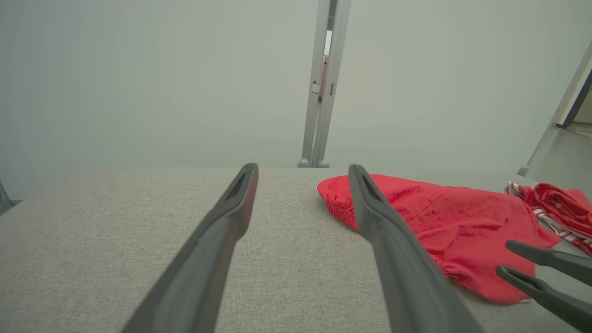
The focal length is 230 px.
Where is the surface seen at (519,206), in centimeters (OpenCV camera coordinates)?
(31.5, 6.4, 30.3)

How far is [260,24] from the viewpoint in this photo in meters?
0.598

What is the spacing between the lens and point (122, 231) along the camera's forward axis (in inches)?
10.68

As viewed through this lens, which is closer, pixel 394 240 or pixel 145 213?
pixel 394 240

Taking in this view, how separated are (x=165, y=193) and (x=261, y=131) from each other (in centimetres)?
42.2

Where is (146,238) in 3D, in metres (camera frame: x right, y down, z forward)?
(-0.176, 0.093, 0.264)

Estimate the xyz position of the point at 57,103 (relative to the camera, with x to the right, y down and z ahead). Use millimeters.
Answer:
(-677, -162, 609)

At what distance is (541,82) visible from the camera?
760 mm

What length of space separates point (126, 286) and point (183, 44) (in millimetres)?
594

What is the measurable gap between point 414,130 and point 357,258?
2.194 ft

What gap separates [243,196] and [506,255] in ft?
1.035

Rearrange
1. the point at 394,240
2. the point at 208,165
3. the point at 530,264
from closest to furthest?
the point at 394,240 → the point at 530,264 → the point at 208,165

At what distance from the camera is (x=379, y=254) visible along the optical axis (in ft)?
0.244

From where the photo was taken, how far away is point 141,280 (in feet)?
0.714

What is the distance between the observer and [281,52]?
636mm

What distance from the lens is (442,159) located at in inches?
33.89

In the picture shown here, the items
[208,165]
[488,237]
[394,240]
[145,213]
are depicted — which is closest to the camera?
[394,240]

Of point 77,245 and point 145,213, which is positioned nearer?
point 77,245

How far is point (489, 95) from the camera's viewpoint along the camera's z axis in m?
0.761

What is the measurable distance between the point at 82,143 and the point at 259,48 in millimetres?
613

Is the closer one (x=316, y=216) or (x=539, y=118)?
(x=316, y=216)

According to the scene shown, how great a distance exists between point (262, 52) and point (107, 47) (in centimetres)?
40.4

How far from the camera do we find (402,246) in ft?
0.220
